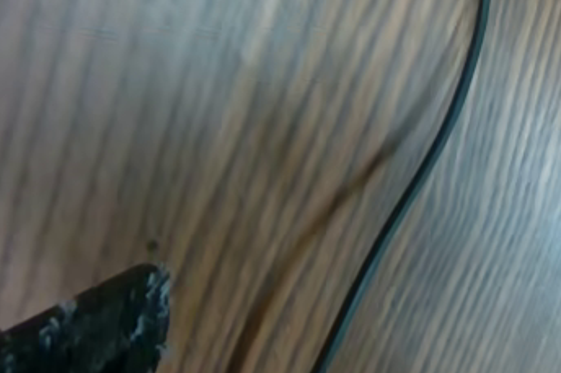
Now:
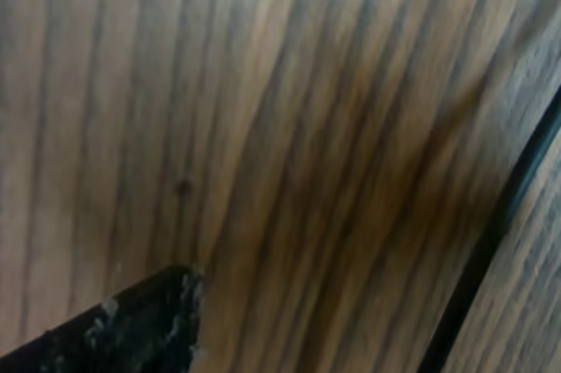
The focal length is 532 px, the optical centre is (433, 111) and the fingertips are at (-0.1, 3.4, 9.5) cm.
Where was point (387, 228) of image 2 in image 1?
[297, 276]
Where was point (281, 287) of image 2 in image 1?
[217, 320]
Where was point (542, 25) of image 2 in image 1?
[403, 142]
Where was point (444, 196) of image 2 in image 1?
[337, 254]
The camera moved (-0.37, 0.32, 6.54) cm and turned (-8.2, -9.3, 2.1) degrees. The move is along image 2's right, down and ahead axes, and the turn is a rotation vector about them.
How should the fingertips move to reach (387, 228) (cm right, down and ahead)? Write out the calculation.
In image 1: (297, 276)
Lens distortion: small
With the camera's turn undone = (297, 276) rotated by (8.2, 9.3, -2.1) degrees = (393, 195)
Shift in y = 195 - 228 = -33 px
Pixels from centre = 195 - 111 = 84 px
Depth = (focal length × move down - pixels from centre × move ahead) / shift = (532 × 0.32 - 84 × 6.54) / (-33) = (170.24 - 549.36) / (-33) = -379.12 / (-33) = 11.5 cm
Right of the camera = (x - centre x) × depth / focal length = (387 - 433) × 11.5 / 532 = -1.0 cm
Down from the camera = (y - centre y) × depth / focal length = (228 - 111) × 11.5 / 532 = 2.5 cm
Offset = (right, down, depth) - fingertips = (-1.0, 2.5, 11.5) - (-0.1, 3.4, 9.5) = (-0.9, -0.9, 2.0) cm
Would closing now pinch that exact spot? no
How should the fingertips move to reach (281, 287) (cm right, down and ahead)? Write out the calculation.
In image 1: (217, 320)
Lens distortion: small
With the camera's turn undone = (217, 320) rotated by (8.2, 9.3, -2.1) degrees = (325, 234)
Shift in y = 234 - 287 = -53 px
Pixels from centre = 234 - 111 = 123 px
Depth = (focal length × move down - pixels from centre × move ahead) / shift = (532 × 0.32 - 123 × 6.54) / (-53) = (170.24 - 804.42) / (-53) = -634.18 / (-53) = 12.0 cm
Right of the camera = (x - centre x) × depth / focal length = (281 - 433) × 12.0 / 532 = -3.4 cm
Down from the camera = (y - centre y) × depth / focal length = (287 - 111) × 12.0 / 532 = 4.0 cm
Offset = (right, down, depth) - fingertips = (-3.4, 4.0, 12.0) - (-0.1, 3.4, 9.5) = (-3.3, 0.6, 2.5) cm
Would closing now pinch that exact spot? no
